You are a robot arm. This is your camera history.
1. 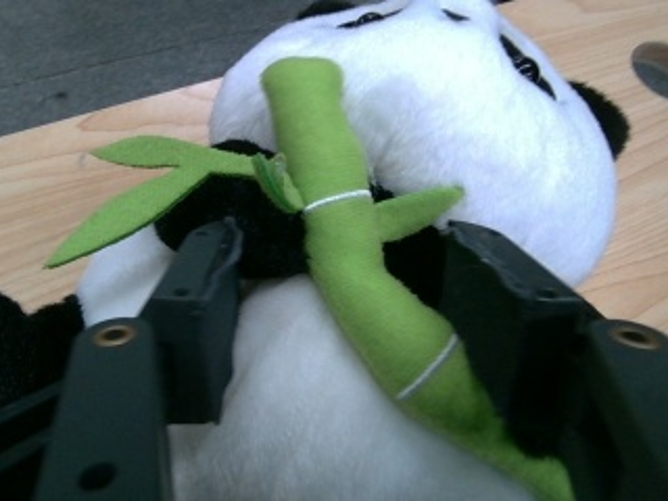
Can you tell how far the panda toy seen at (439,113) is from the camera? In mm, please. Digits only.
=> 119
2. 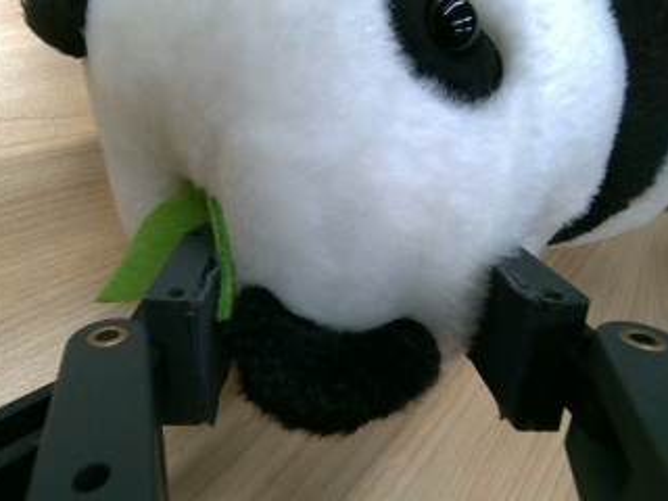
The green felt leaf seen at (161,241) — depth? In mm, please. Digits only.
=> 98
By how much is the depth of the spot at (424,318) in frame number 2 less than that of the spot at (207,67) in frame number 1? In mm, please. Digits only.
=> 980
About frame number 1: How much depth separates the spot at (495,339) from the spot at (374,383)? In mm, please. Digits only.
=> 25
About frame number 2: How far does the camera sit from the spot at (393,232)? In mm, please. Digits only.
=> 82
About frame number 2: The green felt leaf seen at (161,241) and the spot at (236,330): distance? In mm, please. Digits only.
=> 34
